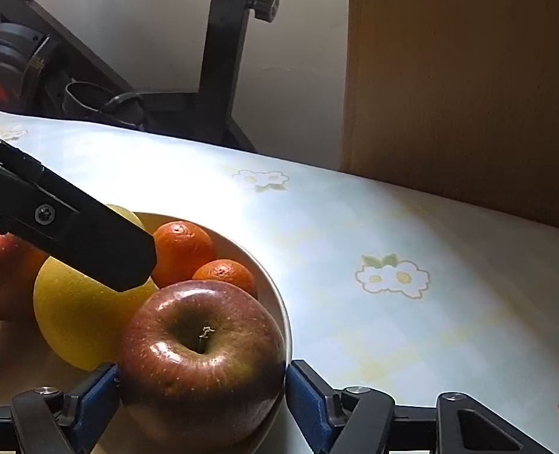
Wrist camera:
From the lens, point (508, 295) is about 25.2 centimeters away.
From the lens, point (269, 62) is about 99.4 centimeters away.
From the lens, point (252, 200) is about 32.6 centimeters away.
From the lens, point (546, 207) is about 34.4 centimeters away.
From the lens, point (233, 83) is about 75.9 centimeters away.
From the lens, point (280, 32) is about 94.4 centimeters away.
